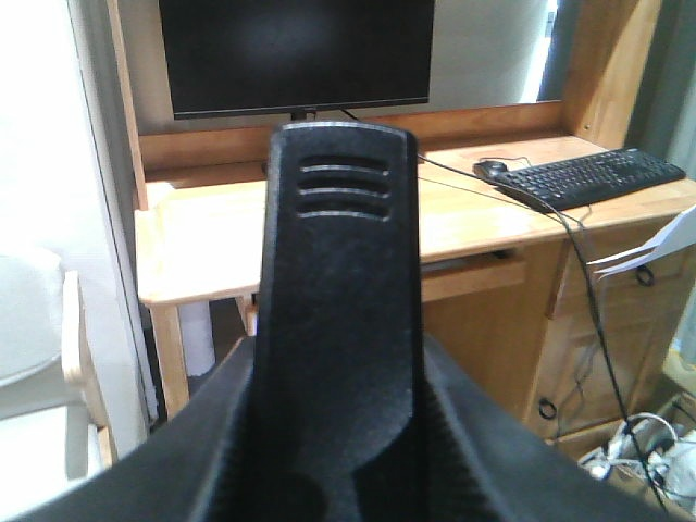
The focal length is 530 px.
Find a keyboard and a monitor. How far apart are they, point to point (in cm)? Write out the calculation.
Keyboard: at (585, 179), depth ≈ 111.3 cm
Monitor: at (243, 57), depth ≈ 98.7 cm
Gap in the image plane ≈ 71.8 cm
Depth gap = 111.3 − 98.7 = 12.6 cm
Straight-line distance = √(gap in the image plane² + depth gap²) = √(71.8² + 12.6²) = 72.9 cm
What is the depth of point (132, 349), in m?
1.127
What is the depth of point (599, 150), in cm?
136.9
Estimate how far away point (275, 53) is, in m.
1.004
